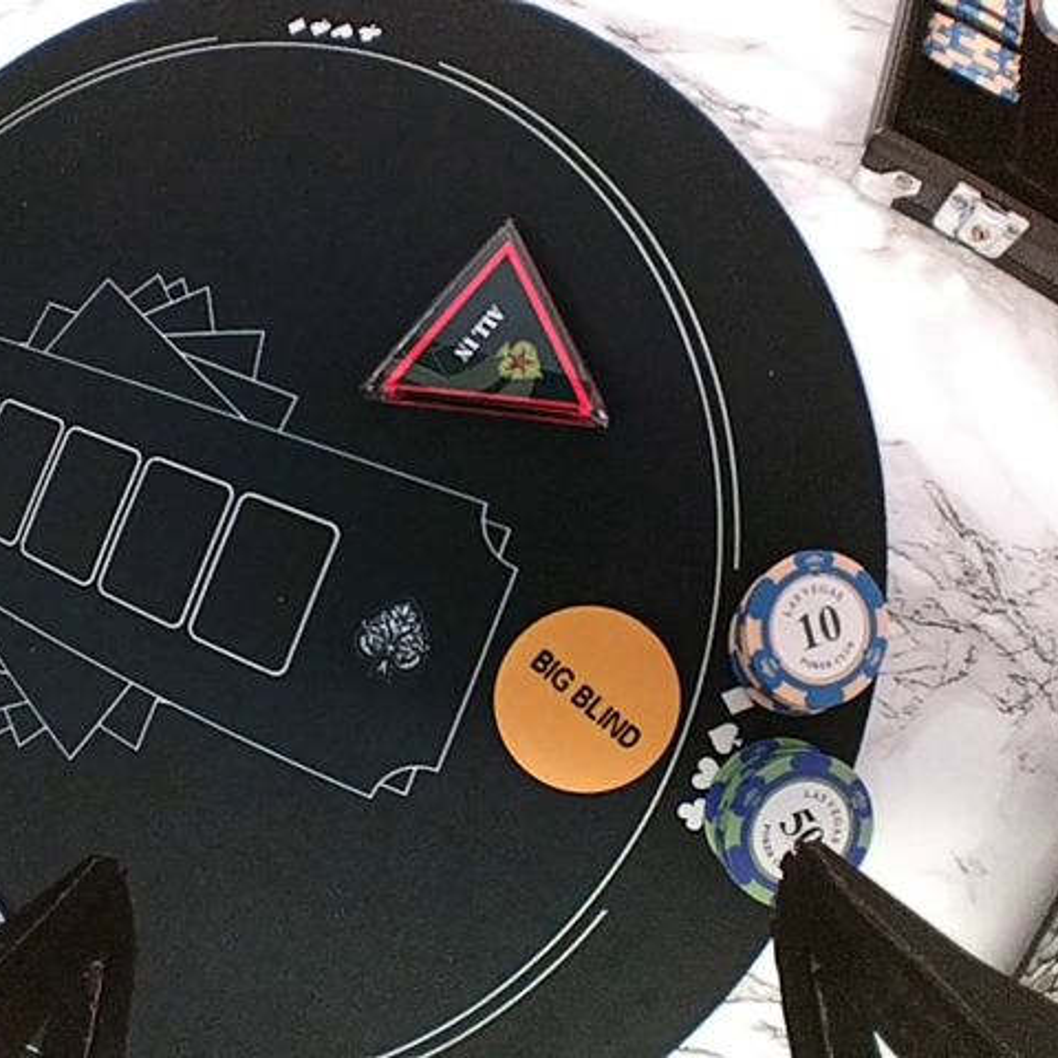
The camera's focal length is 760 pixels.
Calculate the distance from the red-edged triangle seen at (494, 351) to the orange BIG BLIND button seen at (587, 682). In cm, please.
9.5
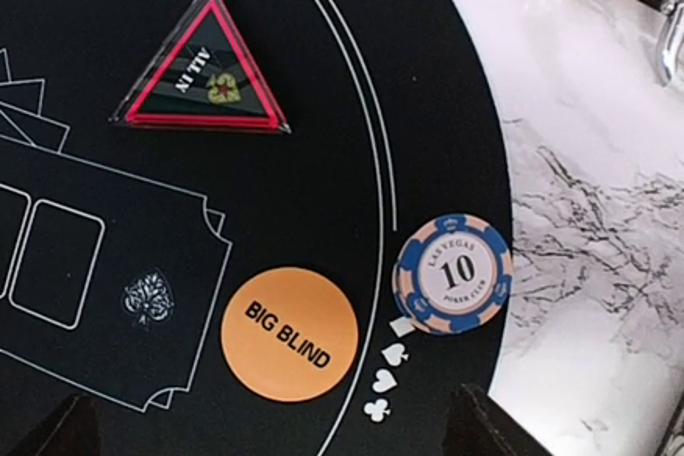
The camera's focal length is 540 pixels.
Calculate the distance from the triangle seen at (203, 81) to the orange button seen at (289, 320). In cm, please.
9.5
